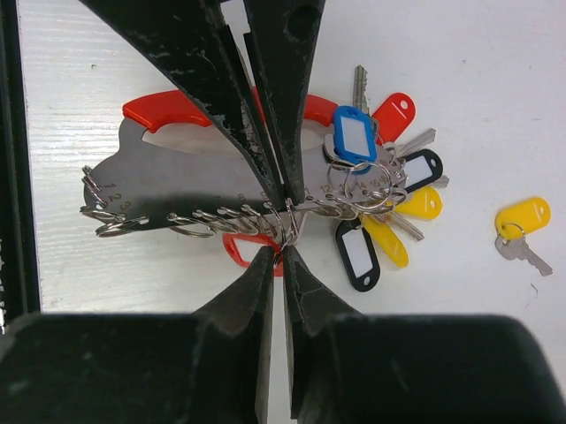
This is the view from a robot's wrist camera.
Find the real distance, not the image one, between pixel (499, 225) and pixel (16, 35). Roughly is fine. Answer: Close to 304 mm.
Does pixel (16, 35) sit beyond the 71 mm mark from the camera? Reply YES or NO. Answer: YES
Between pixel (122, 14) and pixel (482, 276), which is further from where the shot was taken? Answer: The farther one is pixel (482, 276).
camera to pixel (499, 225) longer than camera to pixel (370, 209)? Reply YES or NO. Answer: YES
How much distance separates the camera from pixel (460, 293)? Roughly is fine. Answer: It's 226 mm away.
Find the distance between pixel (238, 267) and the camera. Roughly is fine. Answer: That's 192 mm.
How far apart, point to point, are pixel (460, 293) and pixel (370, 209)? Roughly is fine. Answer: Somewhere around 114 mm.
